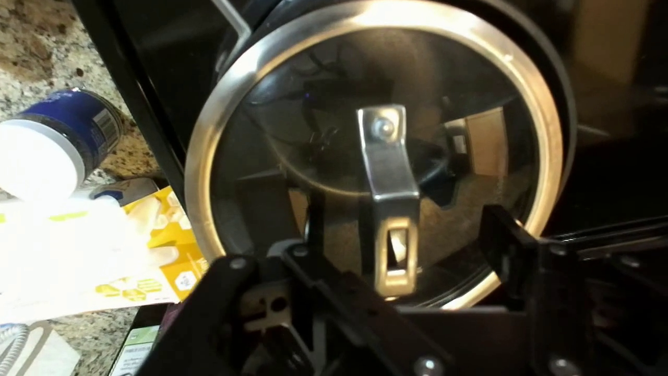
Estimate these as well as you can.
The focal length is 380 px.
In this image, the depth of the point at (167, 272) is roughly 381 millimetres.
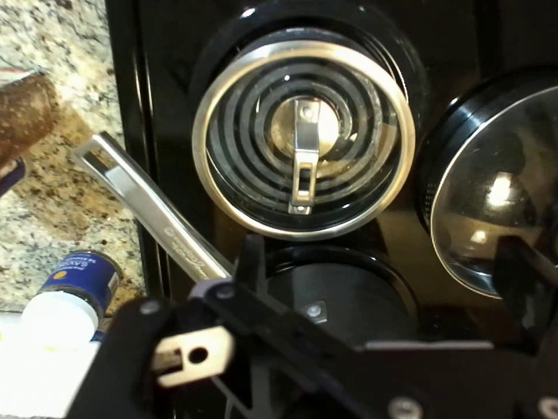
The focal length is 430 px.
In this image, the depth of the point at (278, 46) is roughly 293 millimetres.
